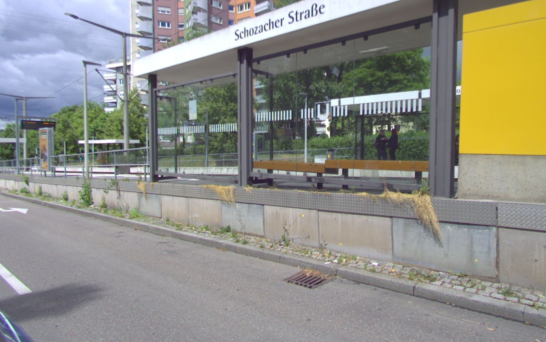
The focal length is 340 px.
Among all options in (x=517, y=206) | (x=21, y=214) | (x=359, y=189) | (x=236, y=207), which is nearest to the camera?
(x=517, y=206)

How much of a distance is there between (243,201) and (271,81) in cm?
238

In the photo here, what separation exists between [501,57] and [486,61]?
0.47 feet

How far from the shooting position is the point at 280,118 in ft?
19.4

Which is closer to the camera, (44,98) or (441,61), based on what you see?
(441,61)

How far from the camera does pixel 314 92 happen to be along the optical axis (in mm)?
35017

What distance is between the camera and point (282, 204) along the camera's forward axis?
18.8ft

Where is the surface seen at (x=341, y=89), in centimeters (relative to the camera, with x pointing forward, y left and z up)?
(3253, -660, 765)

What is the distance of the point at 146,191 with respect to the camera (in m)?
9.06

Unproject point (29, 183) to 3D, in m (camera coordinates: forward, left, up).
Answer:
(17.46, 12.03, -0.58)

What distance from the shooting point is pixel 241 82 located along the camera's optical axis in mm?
6421

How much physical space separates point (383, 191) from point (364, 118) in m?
35.4

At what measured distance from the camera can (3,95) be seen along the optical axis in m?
41.5

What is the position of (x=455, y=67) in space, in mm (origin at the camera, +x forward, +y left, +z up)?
(3864, -2113, 1167)

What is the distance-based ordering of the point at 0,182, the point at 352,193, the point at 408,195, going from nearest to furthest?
the point at 408,195 → the point at 352,193 → the point at 0,182

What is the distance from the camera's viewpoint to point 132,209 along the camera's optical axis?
9599 millimetres

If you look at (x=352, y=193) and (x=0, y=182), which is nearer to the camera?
(x=352, y=193)

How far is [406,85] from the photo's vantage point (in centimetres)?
3058

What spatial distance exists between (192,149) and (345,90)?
2681cm

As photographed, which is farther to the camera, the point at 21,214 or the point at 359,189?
the point at 21,214

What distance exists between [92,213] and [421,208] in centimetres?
937

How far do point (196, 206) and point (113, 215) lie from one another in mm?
3362

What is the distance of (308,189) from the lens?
5685mm
